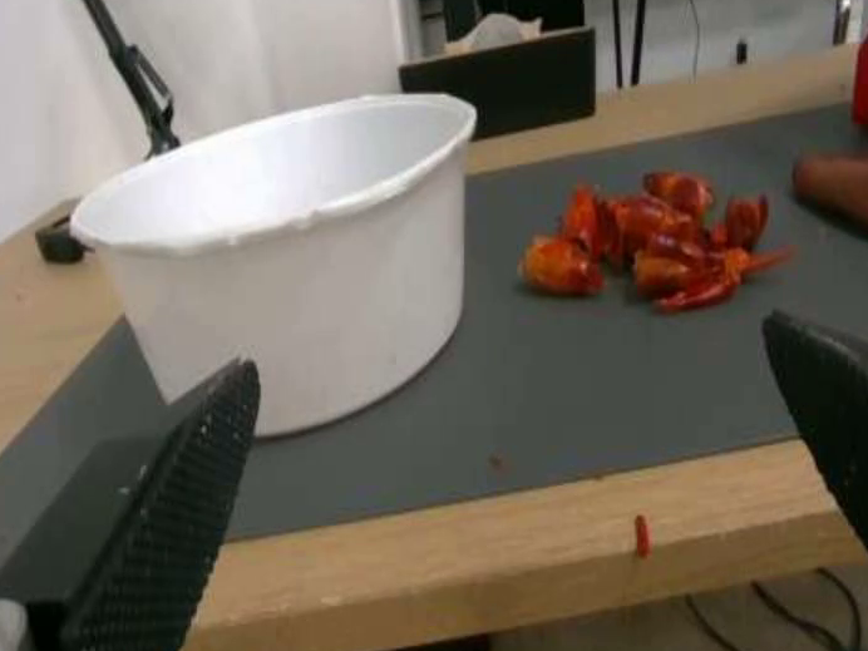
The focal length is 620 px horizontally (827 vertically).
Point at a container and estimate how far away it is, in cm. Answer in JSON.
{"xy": [292, 247], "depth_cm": 27.0}
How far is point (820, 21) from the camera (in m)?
2.391
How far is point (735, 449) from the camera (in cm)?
26.3
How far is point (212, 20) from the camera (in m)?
0.767
